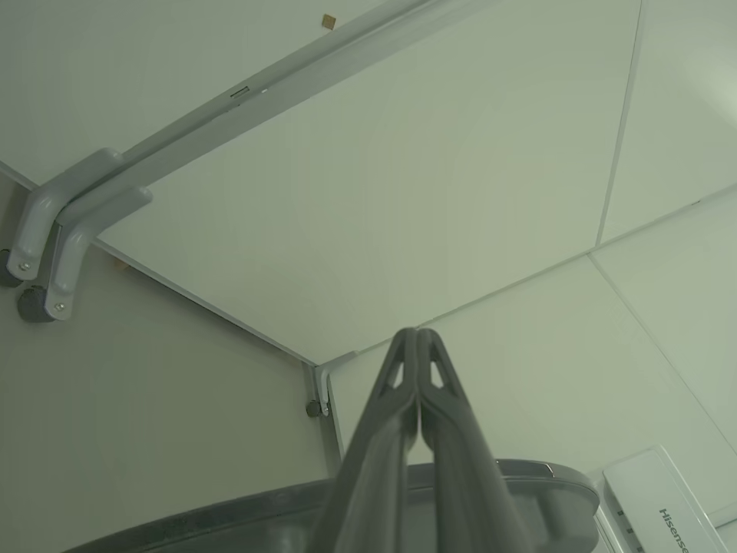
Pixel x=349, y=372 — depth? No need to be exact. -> About 119 cm
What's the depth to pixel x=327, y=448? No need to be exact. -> About 114 cm
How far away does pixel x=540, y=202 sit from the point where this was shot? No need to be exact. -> About 88 cm
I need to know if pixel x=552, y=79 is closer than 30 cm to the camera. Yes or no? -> No
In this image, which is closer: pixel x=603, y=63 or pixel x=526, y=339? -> Pixel x=603, y=63
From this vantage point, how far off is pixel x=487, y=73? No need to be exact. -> About 61 cm
